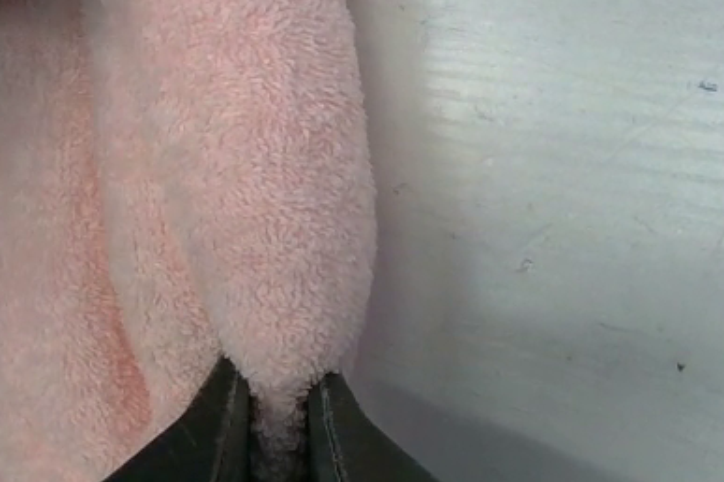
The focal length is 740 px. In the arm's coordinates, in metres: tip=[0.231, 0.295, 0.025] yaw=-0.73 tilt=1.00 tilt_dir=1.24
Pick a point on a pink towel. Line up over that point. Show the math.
Pink towel: at (42, 172)
Going straight down, the gripper lands at: (319, 370)
Offset right in the picture ≈ -0.058 m
Offset up in the picture ≈ 0.045 m
Picture right, in the arm's axes = (cos(yaw), sin(yaw)) = (cos(-0.73), sin(-0.73)) = (0.745, -0.667)
Picture up, in the arm's axes = (-sin(yaw), cos(yaw)) = (0.667, 0.745)
Move = offset right × picture right + offset up × picture up = -0.058 × (0.745, -0.667) + 0.045 × (0.667, 0.745) = (-0.013, 0.072) m
Goal = tip + move = (0.231, 0.295) + (-0.013, 0.072) = (0.218, 0.367) m
Length of the move = √((-0.013)² + 0.072²) = 0.073 m
Already lined up (within 0.02 m)? 0.073 ≥ 0.02, so no
